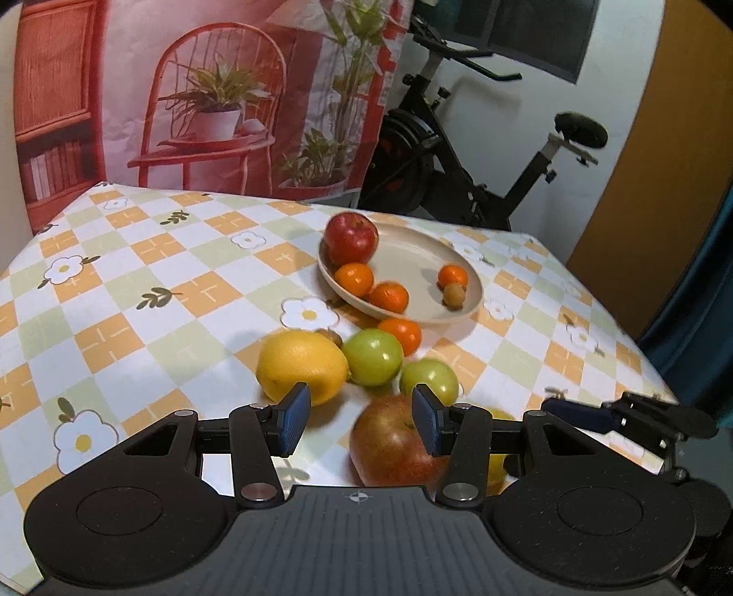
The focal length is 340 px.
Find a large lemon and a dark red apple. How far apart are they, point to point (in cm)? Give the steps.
Large lemon: pixel (291, 356), depth: about 21.8 cm
Dark red apple: pixel (349, 234), depth: about 35.3 cm
Offset across the image: about 11.4 cm
Depth offset = 35.3 - 21.8 = 13.5 cm
Straight-line distance = sqrt(offset across the image^2 + depth offset^2) = sqrt(11.4^2 + 13.5^2) = 17.7 cm
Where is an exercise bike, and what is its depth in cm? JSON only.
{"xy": [403, 179], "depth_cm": 138.3}
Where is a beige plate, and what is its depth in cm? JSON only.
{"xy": [408, 257], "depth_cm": 44.0}
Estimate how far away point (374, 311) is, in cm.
31.8
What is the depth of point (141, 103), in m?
0.559
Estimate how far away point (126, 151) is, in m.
0.603
